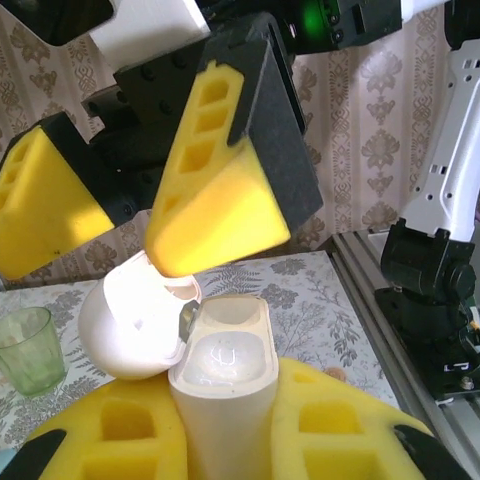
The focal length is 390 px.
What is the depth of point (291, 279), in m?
0.651
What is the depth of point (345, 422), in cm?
6.8
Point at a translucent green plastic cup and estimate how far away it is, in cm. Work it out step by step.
Location: (40, 370)
Opposite edges: (9, 314), (47, 391)
Apparent size = sqrt((47 - 9)^2 + (391 - 314)^2) = 86 px
Physical size: about 11.3 cm
Distance from the camera = focal length * physical size / apparent size = 390 * 11.3 / 86 = 51.2 cm
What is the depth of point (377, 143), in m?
0.697
